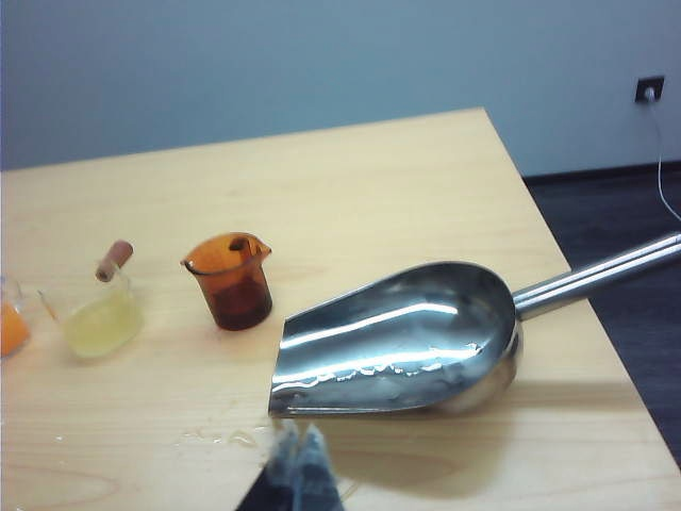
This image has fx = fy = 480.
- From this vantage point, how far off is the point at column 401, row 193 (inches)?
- It's about 21.4 inches away.
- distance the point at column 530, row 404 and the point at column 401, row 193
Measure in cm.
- It comes to 30.0 centimetres.
